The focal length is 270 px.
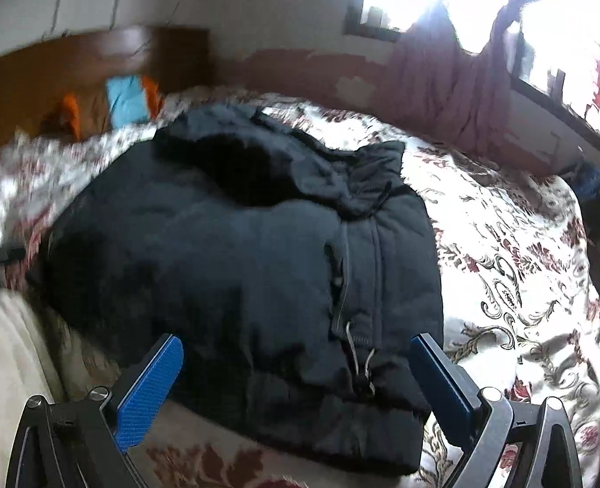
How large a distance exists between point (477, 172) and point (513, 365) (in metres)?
0.919

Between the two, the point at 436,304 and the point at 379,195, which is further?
the point at 379,195

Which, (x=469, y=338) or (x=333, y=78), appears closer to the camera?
(x=469, y=338)

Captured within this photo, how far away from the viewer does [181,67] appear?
119.2 cm

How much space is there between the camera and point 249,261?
0.660 feet

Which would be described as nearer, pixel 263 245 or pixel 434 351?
pixel 434 351

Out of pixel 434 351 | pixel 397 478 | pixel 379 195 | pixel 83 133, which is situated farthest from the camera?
pixel 83 133

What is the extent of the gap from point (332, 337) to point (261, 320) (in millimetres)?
50

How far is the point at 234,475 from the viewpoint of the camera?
13.1cm

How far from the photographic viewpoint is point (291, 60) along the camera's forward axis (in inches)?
47.40

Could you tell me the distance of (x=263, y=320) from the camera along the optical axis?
16.8 centimetres

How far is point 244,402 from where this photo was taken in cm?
14.7

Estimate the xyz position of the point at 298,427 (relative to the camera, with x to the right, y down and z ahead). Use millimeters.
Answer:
(0, 111, 137)

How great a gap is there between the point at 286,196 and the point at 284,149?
0.079 metres

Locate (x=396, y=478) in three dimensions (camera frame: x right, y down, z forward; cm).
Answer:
(6.4, 14.9, 11.5)

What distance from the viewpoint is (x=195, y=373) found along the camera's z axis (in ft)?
0.506

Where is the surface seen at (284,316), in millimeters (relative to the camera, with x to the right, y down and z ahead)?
(-10, 48, 173)

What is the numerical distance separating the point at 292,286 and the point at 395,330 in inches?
3.27

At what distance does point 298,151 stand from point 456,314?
299 mm

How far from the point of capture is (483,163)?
98.7 centimetres

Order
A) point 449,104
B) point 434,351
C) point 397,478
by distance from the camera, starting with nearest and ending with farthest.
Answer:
point 434,351 < point 397,478 < point 449,104

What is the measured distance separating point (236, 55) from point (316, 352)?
1.675 metres

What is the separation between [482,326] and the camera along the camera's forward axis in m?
0.218
